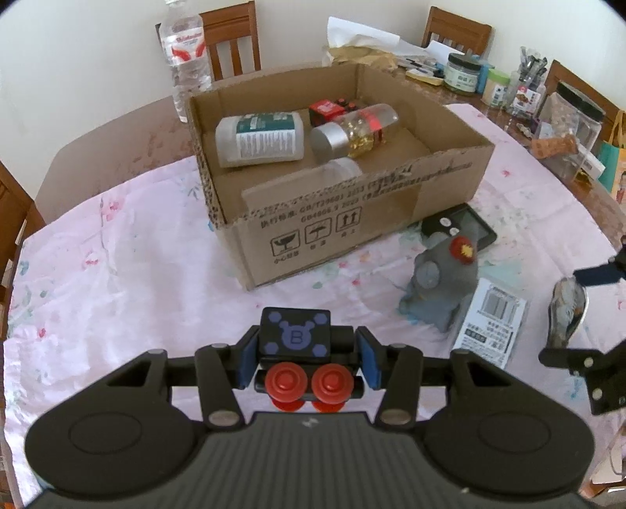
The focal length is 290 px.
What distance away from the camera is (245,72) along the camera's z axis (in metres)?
0.990

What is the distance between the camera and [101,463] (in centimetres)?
3.5

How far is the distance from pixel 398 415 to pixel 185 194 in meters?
0.297

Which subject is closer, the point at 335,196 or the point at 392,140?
the point at 335,196

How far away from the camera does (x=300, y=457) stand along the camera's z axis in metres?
0.047

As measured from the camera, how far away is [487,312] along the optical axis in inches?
7.00

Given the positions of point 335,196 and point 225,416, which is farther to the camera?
point 335,196

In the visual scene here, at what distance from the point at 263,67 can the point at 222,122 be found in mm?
1077

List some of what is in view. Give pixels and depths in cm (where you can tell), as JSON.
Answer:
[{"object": "water bottle", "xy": [186, 54]}, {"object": "clear capsule bottle", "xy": [354, 130]}, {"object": "white bottle", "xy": [259, 137], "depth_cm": 24.8}, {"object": "small black toy vehicle", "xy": [295, 338], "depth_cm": 13.2}, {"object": "open cardboard box", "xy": [352, 219], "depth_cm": 20.5}]

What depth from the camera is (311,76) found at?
0.338 metres

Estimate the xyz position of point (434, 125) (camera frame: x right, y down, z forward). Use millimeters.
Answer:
(140, -154, 279)

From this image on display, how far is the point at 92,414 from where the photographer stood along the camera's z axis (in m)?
0.049

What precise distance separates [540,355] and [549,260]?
133 millimetres

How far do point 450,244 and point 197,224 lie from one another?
0.219 m

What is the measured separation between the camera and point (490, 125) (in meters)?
0.388

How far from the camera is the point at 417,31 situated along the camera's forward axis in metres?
1.130

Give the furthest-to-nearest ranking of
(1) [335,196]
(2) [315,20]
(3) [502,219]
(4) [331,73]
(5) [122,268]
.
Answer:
1. (2) [315,20]
2. (4) [331,73]
3. (3) [502,219]
4. (5) [122,268]
5. (1) [335,196]

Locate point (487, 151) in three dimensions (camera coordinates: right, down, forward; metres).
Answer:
(0.160, -0.101, 0.213)
